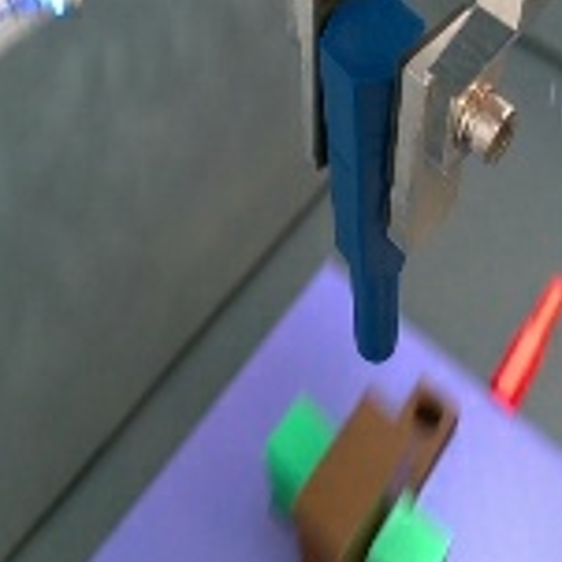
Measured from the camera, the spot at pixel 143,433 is 44.9 cm away.
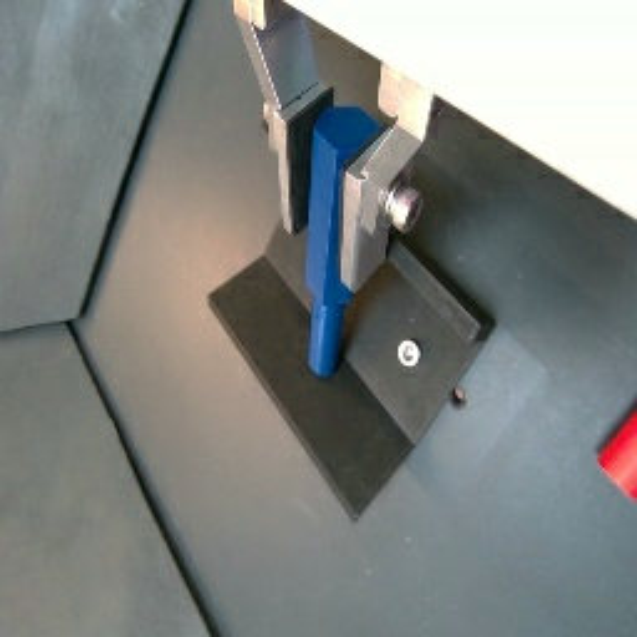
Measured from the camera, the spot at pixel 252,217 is 25.1 cm away.
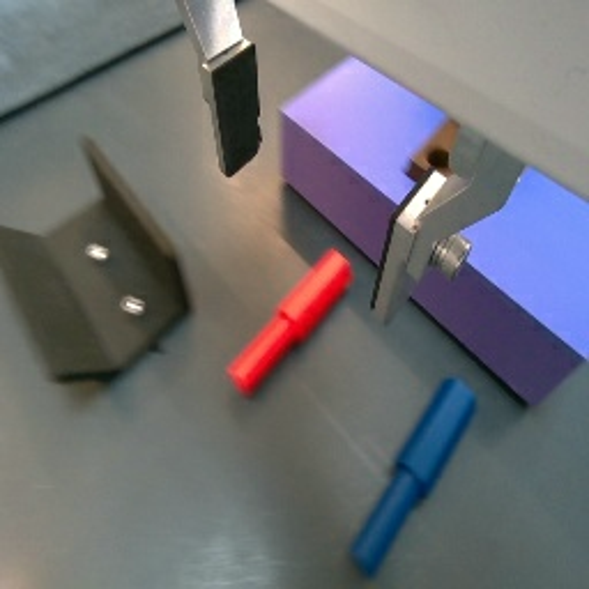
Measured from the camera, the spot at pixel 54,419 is 22.1 cm away.
